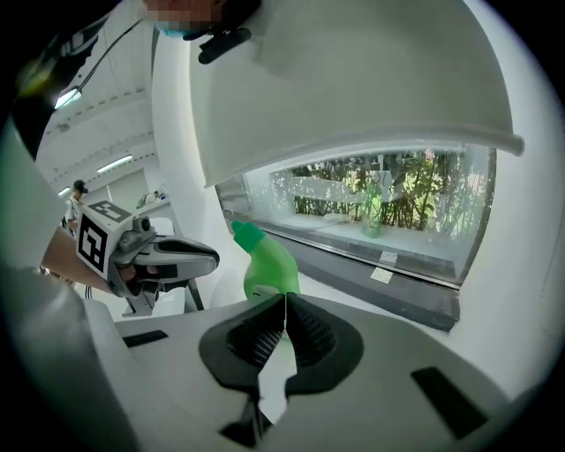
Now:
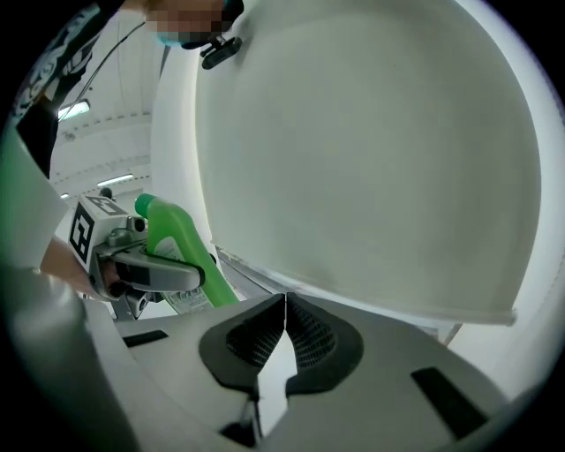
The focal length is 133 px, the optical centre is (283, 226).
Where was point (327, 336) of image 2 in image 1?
on the gripper
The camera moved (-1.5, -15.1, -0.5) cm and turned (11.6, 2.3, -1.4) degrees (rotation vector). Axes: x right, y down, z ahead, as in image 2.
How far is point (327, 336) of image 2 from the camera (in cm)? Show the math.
Match in image 1: it moves with the camera, so can't triangulate
Depth ≈ 5.8 cm
